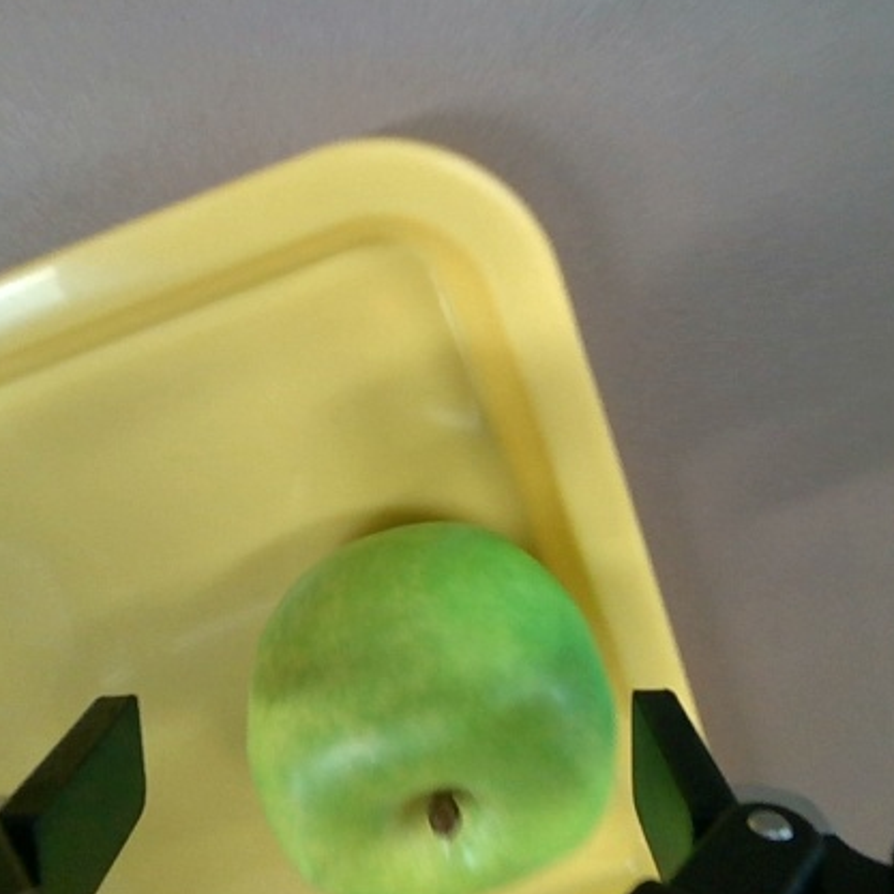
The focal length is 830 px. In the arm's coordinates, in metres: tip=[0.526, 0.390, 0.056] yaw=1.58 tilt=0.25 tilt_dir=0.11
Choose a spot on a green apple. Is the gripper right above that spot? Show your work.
Green apple: pixel (434, 714)
Where the gripper would land: (387, 708)
Offset right in the image ≈ 0.009 m
Offset up in the image ≈ 0.003 m
Image right, in the arm's axes = (cos(yaw), sin(yaw)) = (cos(1.58), sin(1.58)) = (-0.009, 1.000)
Image up, in the arm's axes = (-sin(yaw), cos(yaw)) = (-1.000, -0.009)
Move = offset right × image right + offset up × image up = 0.009 × (-0.009, 1.000) + 0.003 × (-1.000, -0.009) = (-0.003, 0.009) m
New position = tip + move = (0.526, 0.390) + (-0.003, 0.009) = (0.523, 0.399) m
Length of the move = √((-0.003)² + 0.009²) = 0.009 m
Lined up (within 0.02 m)? 0.009 < 0.02, so yes
